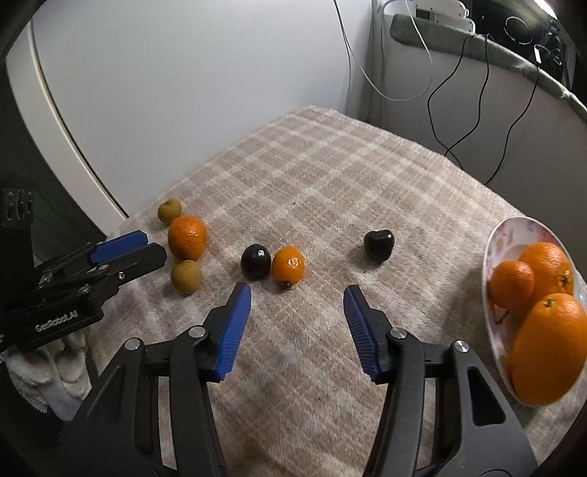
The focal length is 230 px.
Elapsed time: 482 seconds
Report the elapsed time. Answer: 482 seconds
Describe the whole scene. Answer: A robot's black gripper with blue pads reaches over a table covered with a checked cloth, where several small orange, black and olive-brown round items are scattered. A bowl holding orange fruit sits at the right edge, and a second gripper is visible on the left. Grey panels and some loose cables are in the background.
What is the distance between the camera and the spot at pixel (368, 415) (mm)? Just the number. Answer: 102
Find the depth of the plum at (256, 261). (in mm) Just the number. Answer: 166
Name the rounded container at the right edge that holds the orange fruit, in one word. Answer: Bowl
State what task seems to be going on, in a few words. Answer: Picking up or sorting fruit
Out of the mandarin at (288, 264) and the spot at pixel (200, 78), which is closer in? Answer: mandarin at (288, 264)
